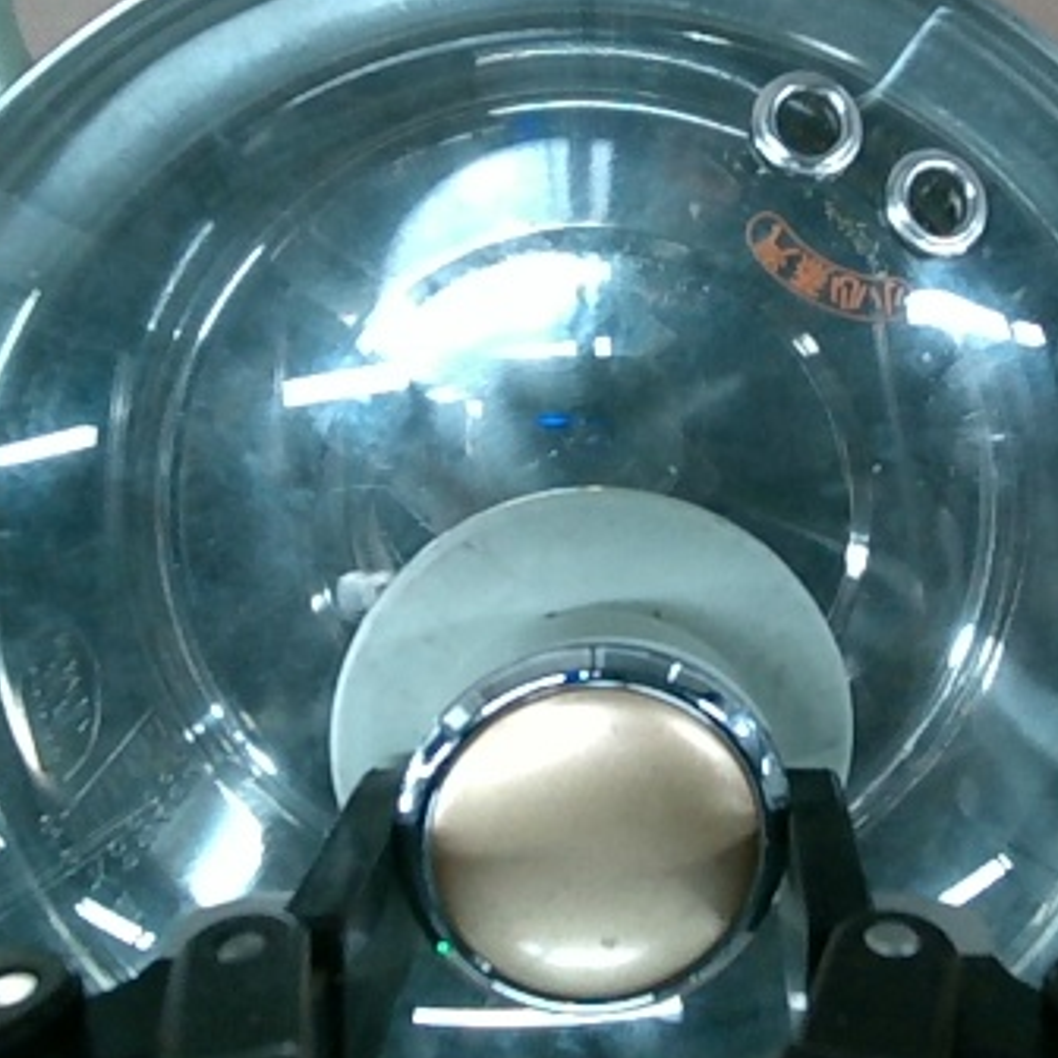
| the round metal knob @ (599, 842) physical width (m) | 0.041 |
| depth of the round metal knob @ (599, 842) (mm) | 142 |
